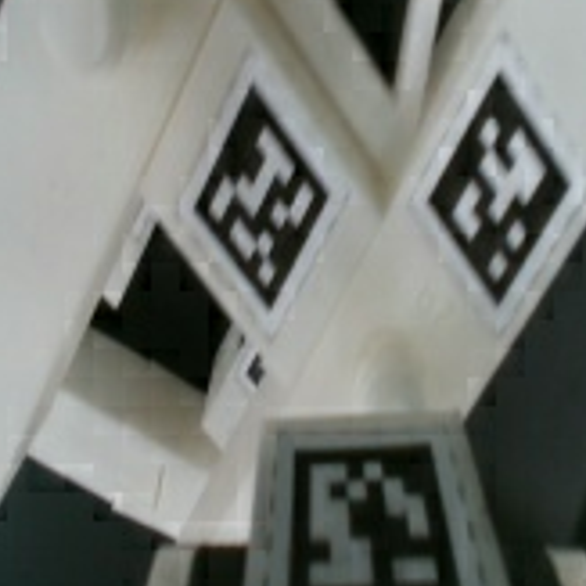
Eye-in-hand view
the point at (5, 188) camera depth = 115 millimeters.
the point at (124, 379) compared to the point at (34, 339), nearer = The point at (34, 339).
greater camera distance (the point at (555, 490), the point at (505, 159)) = The point at (555, 490).
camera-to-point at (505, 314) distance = 112 millimeters.
